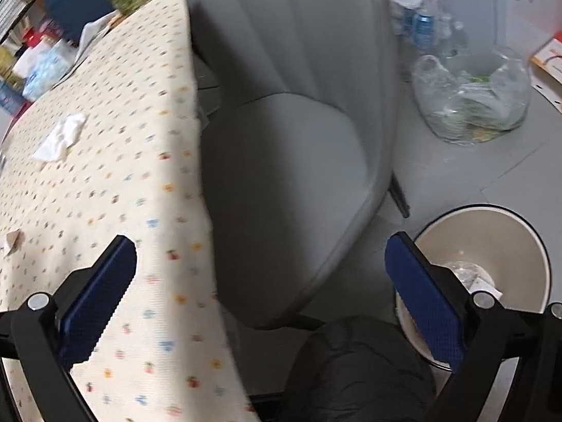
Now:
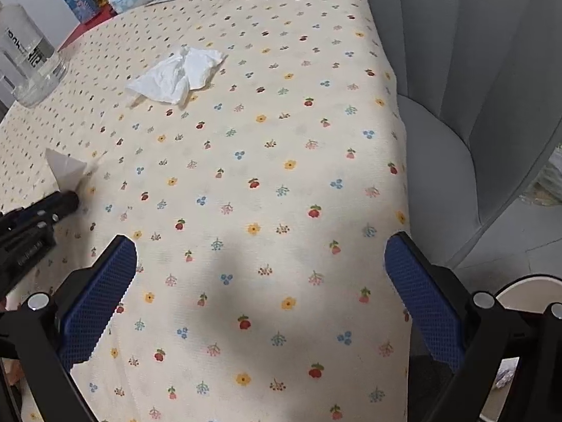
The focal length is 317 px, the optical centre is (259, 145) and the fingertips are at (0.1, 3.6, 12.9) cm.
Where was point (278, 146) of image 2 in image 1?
[104, 166]
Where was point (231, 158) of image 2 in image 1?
[84, 183]
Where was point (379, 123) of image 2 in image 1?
[160, 127]
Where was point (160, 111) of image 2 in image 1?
[54, 168]
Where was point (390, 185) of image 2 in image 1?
[160, 168]
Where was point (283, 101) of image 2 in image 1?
[111, 134]
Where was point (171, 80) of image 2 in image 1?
[55, 143]
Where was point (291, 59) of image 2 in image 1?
[120, 103]
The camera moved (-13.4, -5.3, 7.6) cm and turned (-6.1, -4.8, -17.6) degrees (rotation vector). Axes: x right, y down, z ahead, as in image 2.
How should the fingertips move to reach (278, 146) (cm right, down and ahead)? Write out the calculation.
Match in image 1: (104, 166)
Lens distortion: too large to triangulate
Depth ≈ 21.4 cm
Right of the camera = (x - centre x) · depth / focal length = (278 - 259) · 21.4 / 317 = 1.3 cm
Down from the camera = (y - centre y) · depth / focal length = (146 - 145) · 21.4 / 317 = 0.1 cm
From the fingertips = (right, down, depth) - fingertips = (1.3, 0.1, 21.4) - (0.1, 3.6, 12.9) = (1.2, -3.5, 8.5) cm
If I closed now, would that point be between the fingertips? no
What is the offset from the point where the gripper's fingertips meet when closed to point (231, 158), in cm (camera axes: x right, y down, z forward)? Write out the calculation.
Match in image 1: (84, 183)
Lens distortion: too large to triangulate
Depth ≈ 22.2 cm
Right of the camera = (x - centre x) · depth / focal length = (231 - 259) · 22.2 / 317 = -2.0 cm
Down from the camera = (y - centre y) · depth / focal length = (158 - 145) · 22.2 / 317 = 0.9 cm
From the fingertips = (right, down, depth) - fingertips = (-2.0, 0.9, 22.2) - (0.1, 3.6, 12.9) = (-2.1, -2.7, 9.3) cm
If I closed now, would that point be between the fingertips? no
